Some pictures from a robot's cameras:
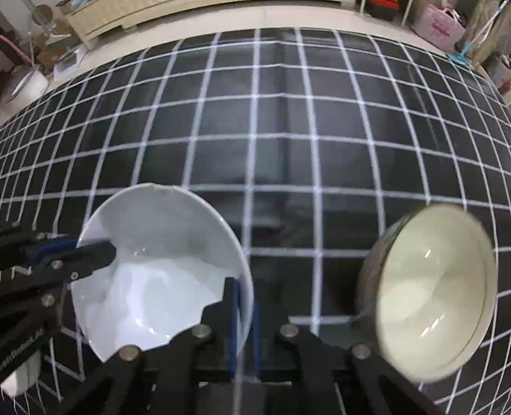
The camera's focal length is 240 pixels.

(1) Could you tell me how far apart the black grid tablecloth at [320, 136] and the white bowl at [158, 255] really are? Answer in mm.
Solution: 168
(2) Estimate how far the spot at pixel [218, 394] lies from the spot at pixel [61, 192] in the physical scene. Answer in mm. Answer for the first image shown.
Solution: 275
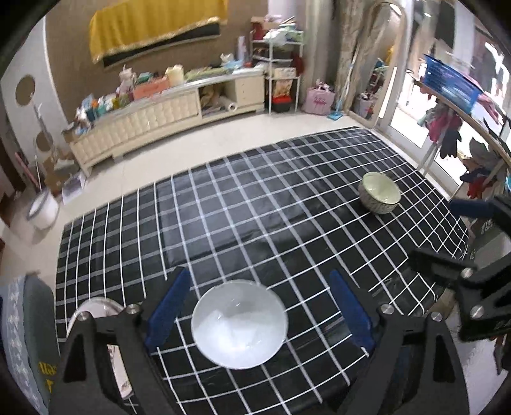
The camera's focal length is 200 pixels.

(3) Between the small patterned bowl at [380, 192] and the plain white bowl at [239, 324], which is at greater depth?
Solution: small patterned bowl
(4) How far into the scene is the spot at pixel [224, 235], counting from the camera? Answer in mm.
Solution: 382
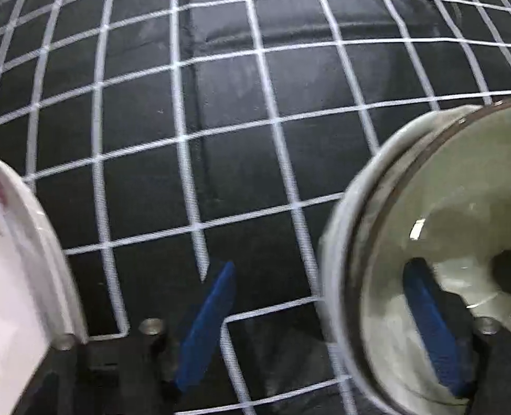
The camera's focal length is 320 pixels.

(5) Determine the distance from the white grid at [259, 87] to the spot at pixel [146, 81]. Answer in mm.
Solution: 63
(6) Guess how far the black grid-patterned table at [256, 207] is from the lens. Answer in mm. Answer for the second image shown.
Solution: 423
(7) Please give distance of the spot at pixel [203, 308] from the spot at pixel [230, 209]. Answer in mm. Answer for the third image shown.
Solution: 64
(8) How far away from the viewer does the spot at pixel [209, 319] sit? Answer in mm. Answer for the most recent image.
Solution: 94
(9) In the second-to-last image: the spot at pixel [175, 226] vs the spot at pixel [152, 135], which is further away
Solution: spot at pixel [152, 135]
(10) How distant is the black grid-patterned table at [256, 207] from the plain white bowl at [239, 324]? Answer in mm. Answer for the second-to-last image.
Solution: 245
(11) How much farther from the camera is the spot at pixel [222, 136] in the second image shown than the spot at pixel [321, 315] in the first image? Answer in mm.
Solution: 1260
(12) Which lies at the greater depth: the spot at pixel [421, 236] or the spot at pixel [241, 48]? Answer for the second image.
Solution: spot at pixel [241, 48]
